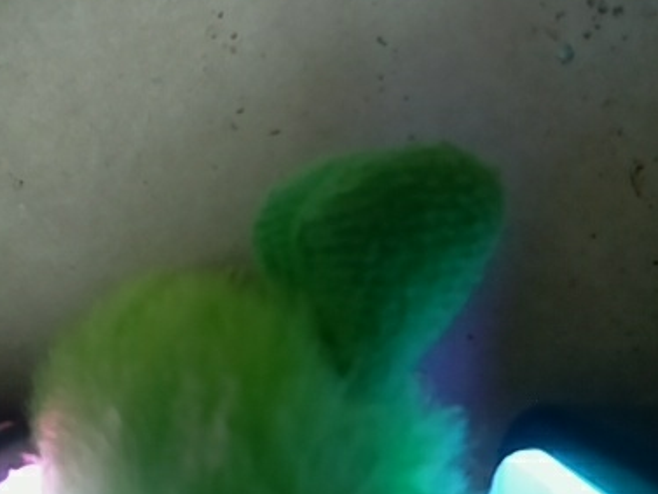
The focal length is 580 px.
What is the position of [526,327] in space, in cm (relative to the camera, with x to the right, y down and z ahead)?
(2.3, 0.9, 6.9)

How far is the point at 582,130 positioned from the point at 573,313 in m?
0.021

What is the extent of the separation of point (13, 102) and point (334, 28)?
0.033m

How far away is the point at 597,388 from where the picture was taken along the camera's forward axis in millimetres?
72

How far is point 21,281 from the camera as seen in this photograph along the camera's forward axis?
6.1 centimetres

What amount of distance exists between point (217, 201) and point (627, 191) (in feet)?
0.146

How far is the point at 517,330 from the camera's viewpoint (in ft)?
0.226

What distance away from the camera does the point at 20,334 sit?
2.47 inches

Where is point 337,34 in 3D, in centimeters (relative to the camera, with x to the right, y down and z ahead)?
(0.1, -2.1, 5.7)

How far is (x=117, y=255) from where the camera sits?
0.061 metres

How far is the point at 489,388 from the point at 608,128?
0.104 ft

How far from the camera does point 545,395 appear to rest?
0.071 m

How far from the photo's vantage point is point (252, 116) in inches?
2.31

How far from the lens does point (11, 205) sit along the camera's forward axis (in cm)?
5.9

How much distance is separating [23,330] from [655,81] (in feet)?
0.244

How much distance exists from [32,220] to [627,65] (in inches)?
2.55

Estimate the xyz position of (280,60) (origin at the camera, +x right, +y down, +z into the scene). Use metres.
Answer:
(-0.005, -0.019, 0.058)

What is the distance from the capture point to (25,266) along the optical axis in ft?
0.199
